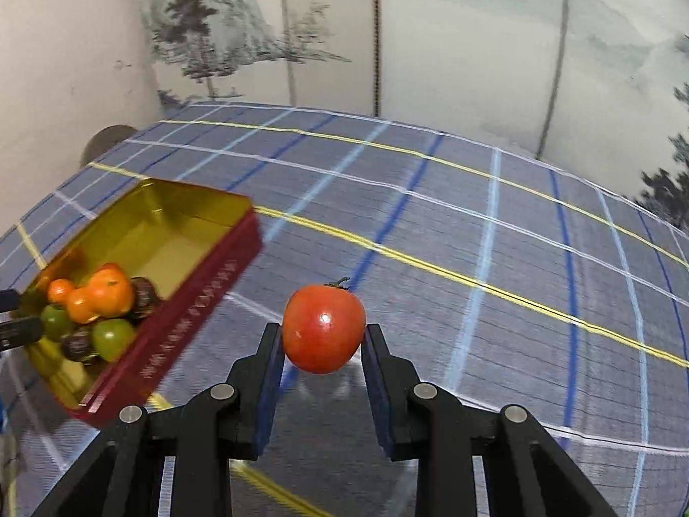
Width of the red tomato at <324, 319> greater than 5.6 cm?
no
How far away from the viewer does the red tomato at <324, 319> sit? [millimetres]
103 mm
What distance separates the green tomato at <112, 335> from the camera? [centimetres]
19.3 cm
